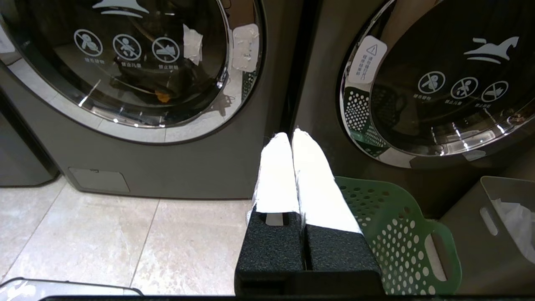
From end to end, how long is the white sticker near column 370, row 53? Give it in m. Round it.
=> 0.09 m.
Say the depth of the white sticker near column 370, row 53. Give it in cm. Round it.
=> 51 cm.
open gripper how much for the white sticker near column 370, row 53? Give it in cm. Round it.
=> 5 cm.
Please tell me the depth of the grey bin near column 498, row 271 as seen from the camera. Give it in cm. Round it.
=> 69 cm.
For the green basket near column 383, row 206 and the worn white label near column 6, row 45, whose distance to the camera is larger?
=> The green basket.
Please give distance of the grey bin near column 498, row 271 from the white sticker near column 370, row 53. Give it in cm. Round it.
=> 67 cm.
